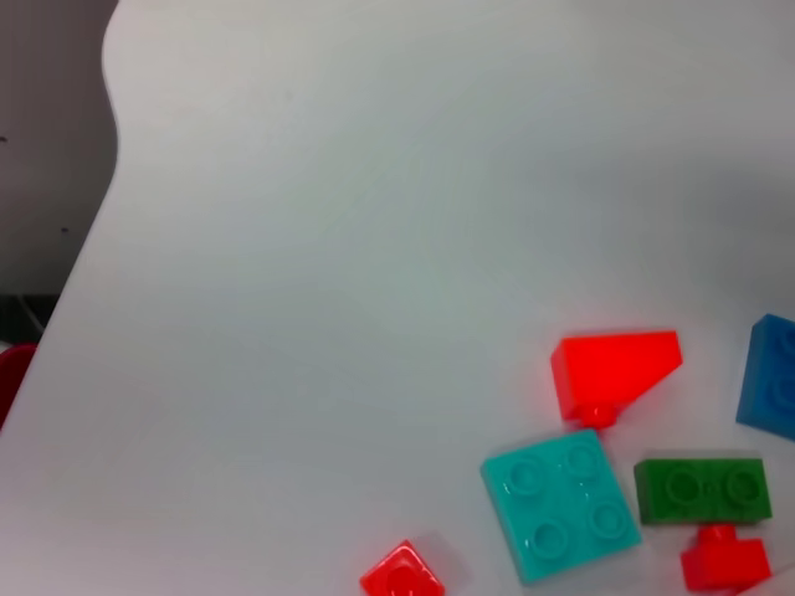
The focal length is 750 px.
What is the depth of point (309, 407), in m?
0.203
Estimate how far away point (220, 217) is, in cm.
22.7
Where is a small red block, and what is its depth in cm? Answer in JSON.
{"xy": [722, 561], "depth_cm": 18.0}
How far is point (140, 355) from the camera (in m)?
0.208
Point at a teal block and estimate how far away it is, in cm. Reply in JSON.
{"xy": [555, 496], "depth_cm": 18.8}
